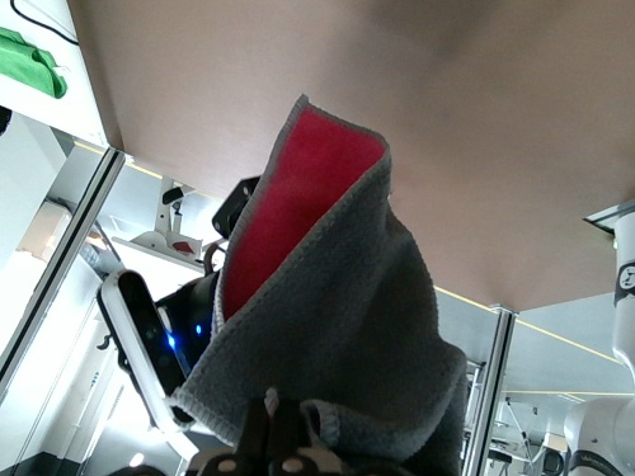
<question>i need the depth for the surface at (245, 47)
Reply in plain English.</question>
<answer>It's roughly 74.8 centimeters from the lens.</answer>
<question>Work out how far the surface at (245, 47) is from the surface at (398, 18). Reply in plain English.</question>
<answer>It comes to 25.1 centimeters.</answer>
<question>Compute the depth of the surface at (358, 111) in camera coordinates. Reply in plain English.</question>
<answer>The depth is 80.5 centimeters.</answer>
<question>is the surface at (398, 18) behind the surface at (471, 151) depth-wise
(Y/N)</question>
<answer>N</answer>
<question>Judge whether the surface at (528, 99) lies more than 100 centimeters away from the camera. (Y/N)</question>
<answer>N</answer>
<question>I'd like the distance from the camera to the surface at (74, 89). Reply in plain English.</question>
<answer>I'd say 104.8 centimeters.</answer>
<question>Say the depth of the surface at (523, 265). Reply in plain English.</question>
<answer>Approximately 113.7 centimeters.</answer>
